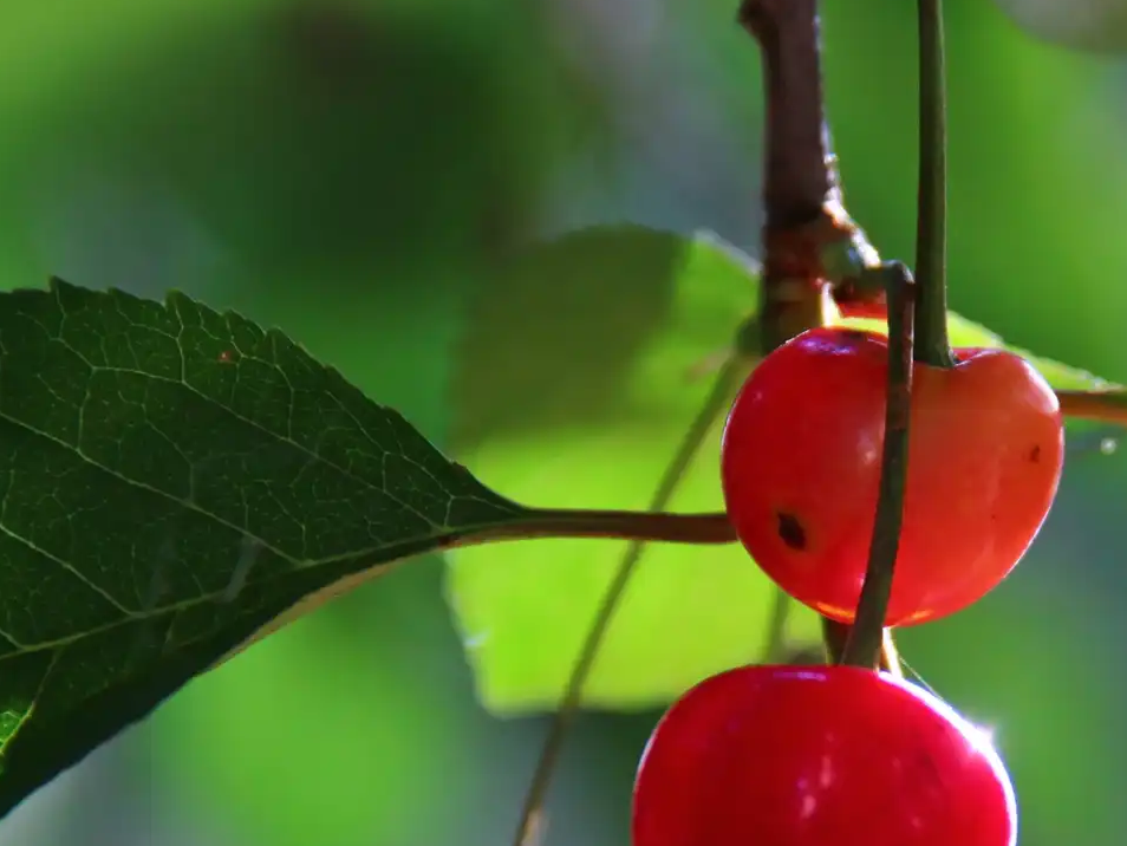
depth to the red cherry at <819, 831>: 0.119 m
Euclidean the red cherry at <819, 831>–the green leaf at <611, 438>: 0.071 m
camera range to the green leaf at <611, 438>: 0.186 m
